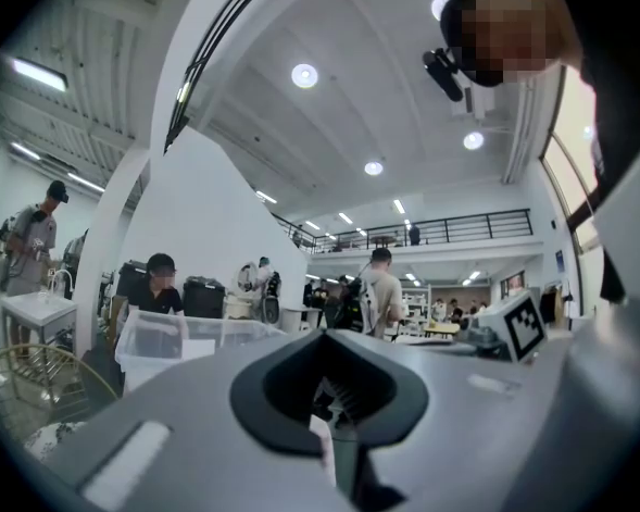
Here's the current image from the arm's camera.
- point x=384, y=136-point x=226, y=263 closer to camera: Point x=226, y=263.
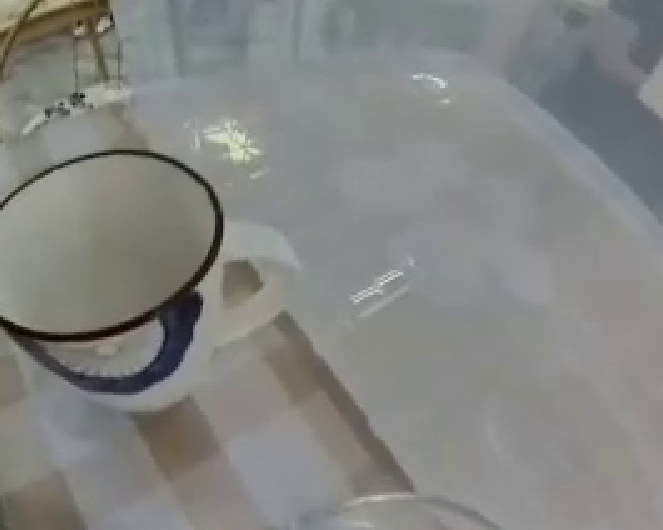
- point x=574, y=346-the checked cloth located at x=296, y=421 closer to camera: The checked cloth located at x=296, y=421.
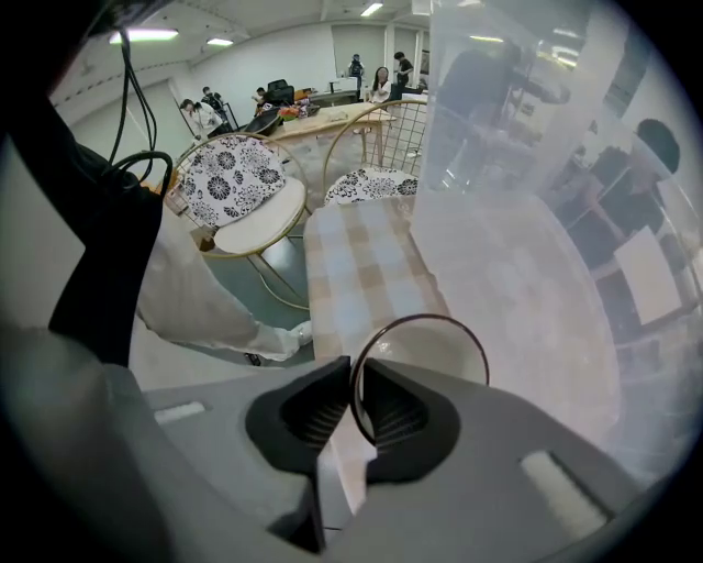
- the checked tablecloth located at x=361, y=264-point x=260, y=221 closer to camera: The checked tablecloth located at x=361, y=264.
